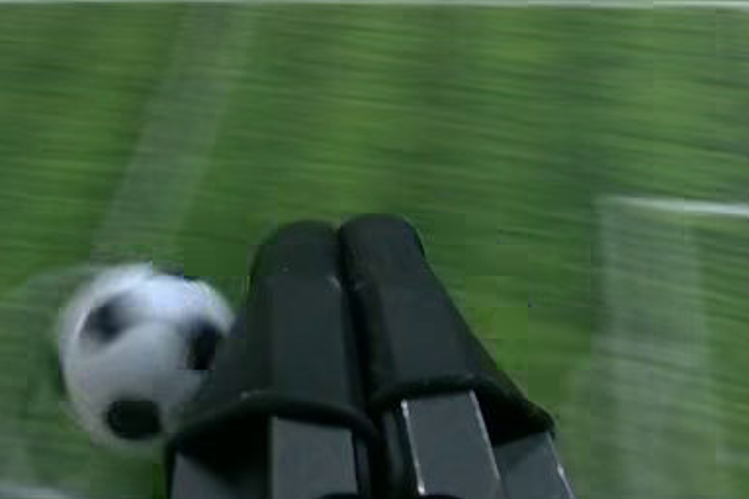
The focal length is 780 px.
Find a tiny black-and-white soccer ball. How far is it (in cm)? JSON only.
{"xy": [139, 351], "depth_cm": 9.9}
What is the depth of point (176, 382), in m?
0.095
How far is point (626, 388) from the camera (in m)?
0.100
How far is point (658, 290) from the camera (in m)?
0.107
